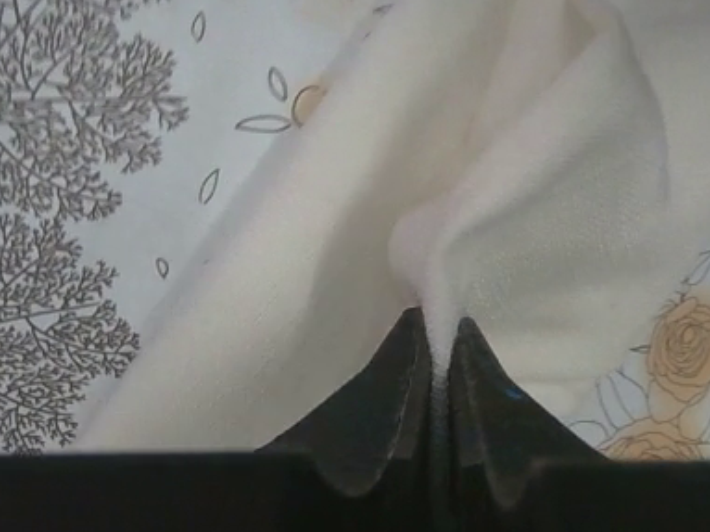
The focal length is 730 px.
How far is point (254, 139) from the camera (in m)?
0.155
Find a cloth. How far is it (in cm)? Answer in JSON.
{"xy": [529, 149], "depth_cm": 14.9}
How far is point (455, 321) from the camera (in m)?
0.135
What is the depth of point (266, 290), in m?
0.153
